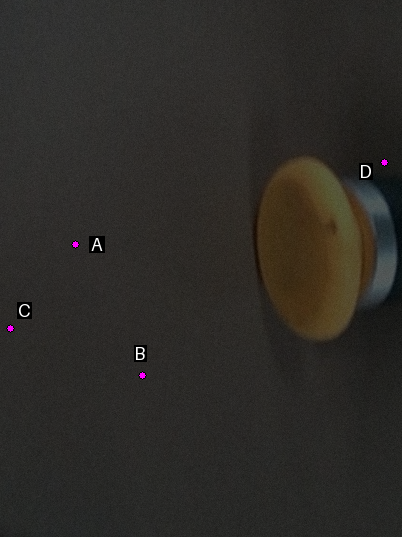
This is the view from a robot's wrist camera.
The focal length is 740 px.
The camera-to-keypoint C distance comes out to 15.5 cm.
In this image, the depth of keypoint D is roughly 18.8 cm.
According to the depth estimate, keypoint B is 16.5 cm from the camera.
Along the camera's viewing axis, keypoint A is 16.0 cm out.
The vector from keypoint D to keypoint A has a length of 8.2 cm.
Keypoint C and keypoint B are 3.1 cm apart.
